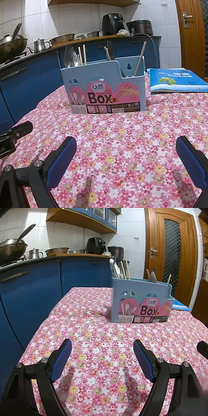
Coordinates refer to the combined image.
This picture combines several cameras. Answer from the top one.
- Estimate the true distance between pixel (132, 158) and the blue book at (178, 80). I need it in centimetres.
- 31.6 cm
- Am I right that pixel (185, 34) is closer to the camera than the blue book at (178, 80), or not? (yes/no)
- no
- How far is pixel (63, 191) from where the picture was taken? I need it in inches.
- 4.9 in
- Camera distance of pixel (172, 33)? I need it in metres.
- 1.125 m
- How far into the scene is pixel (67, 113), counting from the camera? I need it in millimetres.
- 315 mm
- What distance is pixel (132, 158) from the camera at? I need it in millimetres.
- 152 mm
